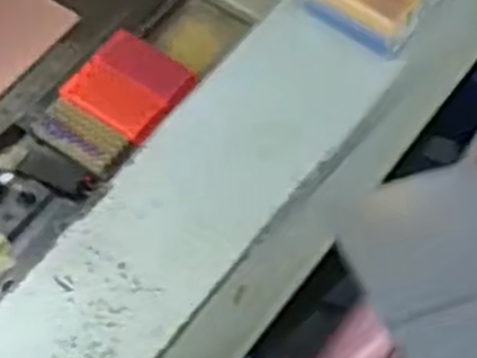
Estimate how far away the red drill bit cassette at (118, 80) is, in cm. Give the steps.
Edges: (162, 51), (95, 121)
Physical size: about 10.9 cm
Apparent size = sqrt((162 - 95)^2 + (121 - 51)^2) = 97 px
Focal length: about 880 px
Depth = focal length * physical size / apparent size = 880 * 10.9 / 97 = 98.9 cm
